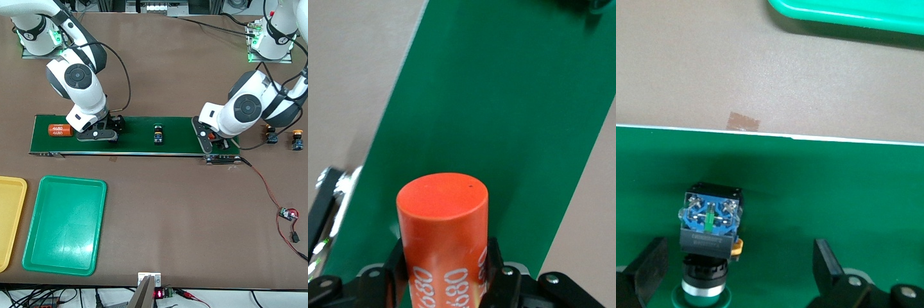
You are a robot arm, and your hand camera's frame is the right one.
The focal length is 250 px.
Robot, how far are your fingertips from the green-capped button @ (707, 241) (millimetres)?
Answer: 27 mm
